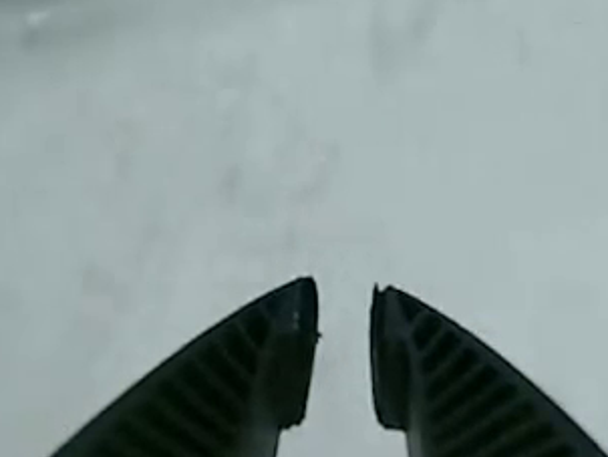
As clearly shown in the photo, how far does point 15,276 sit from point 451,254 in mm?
102

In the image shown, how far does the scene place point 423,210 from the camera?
0.725ft

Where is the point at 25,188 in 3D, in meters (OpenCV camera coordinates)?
(-0.057, -0.008, 0.191)

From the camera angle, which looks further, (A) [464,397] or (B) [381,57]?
(B) [381,57]

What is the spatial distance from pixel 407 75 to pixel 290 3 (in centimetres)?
3.3

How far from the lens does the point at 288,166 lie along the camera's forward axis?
0.680ft

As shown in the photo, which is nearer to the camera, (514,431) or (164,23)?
(514,431)

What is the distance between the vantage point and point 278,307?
5.24 inches

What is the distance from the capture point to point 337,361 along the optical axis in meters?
0.225

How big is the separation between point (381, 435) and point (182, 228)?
7.7 cm

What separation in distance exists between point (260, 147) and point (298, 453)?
0.256 feet

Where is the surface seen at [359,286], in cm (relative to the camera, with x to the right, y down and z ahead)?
(1.3, 1.4, 22.1)

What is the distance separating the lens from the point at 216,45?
195 millimetres

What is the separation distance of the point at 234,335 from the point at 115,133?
8.1 cm

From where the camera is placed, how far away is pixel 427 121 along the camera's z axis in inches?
8.47

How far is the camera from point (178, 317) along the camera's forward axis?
8.22 inches

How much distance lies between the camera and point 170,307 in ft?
0.681

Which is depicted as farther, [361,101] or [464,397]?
[361,101]

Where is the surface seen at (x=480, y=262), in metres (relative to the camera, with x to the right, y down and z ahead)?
(0.045, 0.009, 0.230)

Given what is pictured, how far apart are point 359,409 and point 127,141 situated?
0.089 m

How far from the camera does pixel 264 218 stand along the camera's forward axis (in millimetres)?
209
